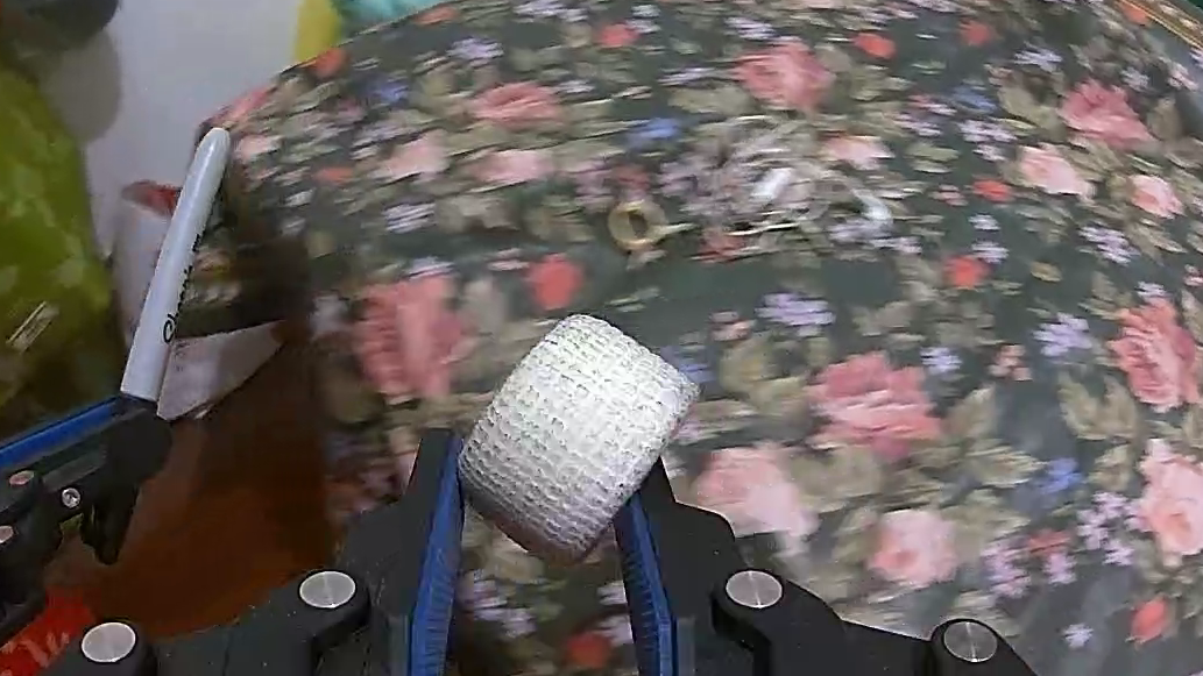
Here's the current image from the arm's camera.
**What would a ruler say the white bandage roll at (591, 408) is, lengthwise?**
~3.5 cm

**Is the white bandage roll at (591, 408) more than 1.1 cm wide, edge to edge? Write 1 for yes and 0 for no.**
1

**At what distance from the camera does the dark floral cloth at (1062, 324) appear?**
~27.0 cm

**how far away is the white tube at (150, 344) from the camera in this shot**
~18.3 cm

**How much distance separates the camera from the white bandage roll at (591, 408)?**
~10.2 cm

